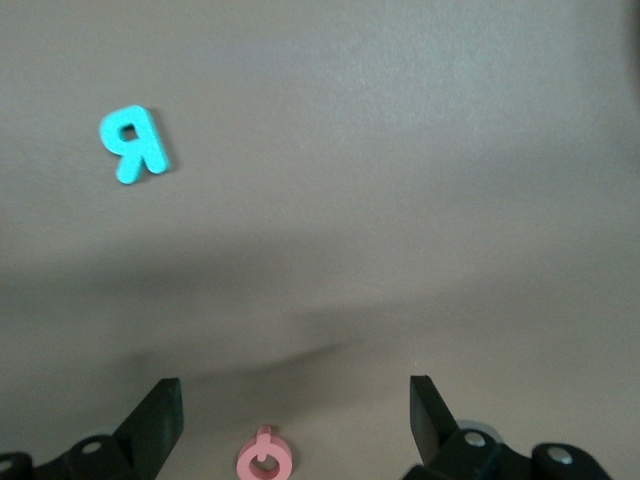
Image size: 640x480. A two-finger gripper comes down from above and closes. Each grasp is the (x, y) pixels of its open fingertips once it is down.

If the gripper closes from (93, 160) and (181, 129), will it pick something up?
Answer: Yes

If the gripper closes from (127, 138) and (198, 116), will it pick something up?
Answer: No

